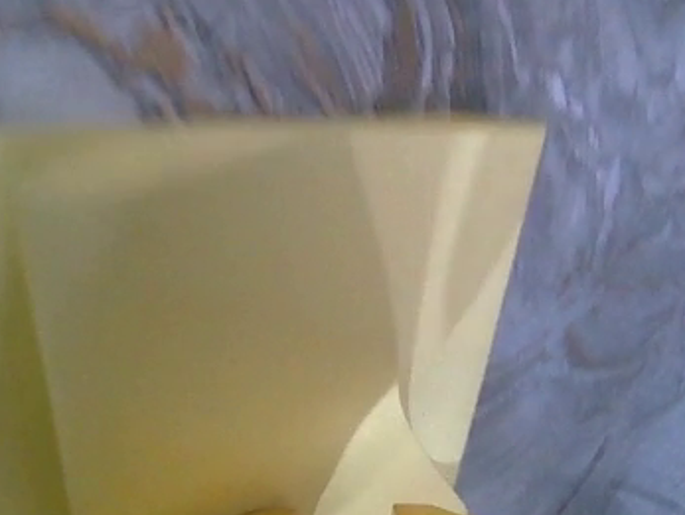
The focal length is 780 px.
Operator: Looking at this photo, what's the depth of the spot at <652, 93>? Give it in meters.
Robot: 0.139 meters.
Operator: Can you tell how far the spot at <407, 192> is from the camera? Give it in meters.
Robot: 0.087 meters.
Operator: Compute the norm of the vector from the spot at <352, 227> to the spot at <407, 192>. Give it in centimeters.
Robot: 0.9 centimeters.
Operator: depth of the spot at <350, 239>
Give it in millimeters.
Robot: 83 millimeters.
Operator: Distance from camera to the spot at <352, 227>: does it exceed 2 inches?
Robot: Yes.
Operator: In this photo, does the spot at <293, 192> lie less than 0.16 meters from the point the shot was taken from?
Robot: Yes.
